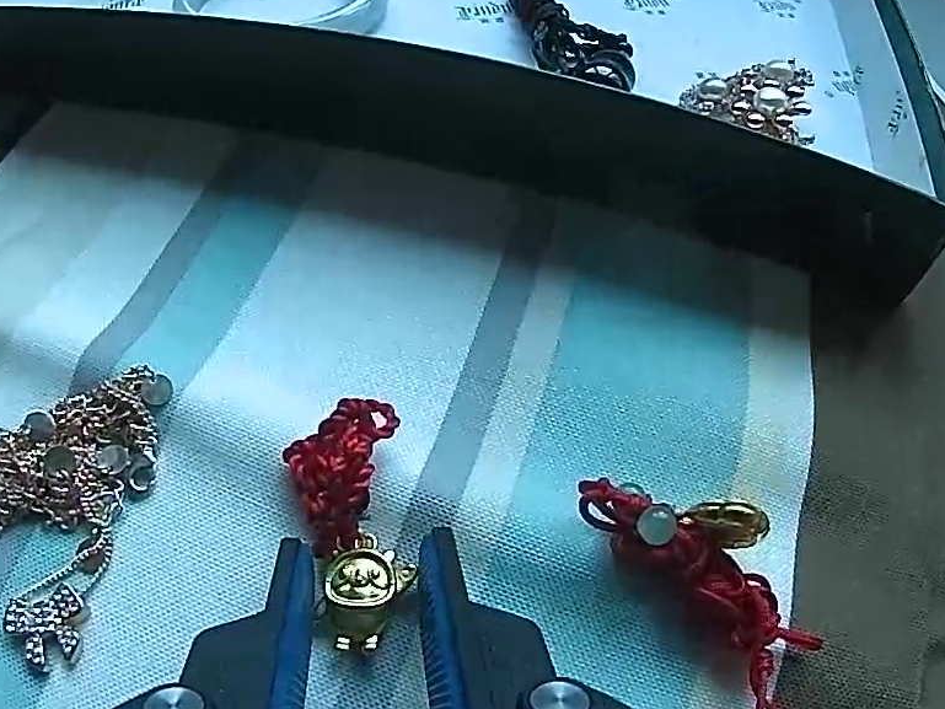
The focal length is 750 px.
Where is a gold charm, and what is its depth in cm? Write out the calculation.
Pixel: (368, 579)
Edge pixels: (334, 635), (383, 550)
Span in pixels = √((383 - 334)² + (635 - 550)²) = 98 px
Actual span ≈ 1.6 cm
Distance = focal length · actual span / span in pixels = 750 · 1.6 / 98 = 12.2 cm
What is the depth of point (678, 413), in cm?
14.0
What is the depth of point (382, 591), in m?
0.120
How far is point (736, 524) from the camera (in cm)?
11.0
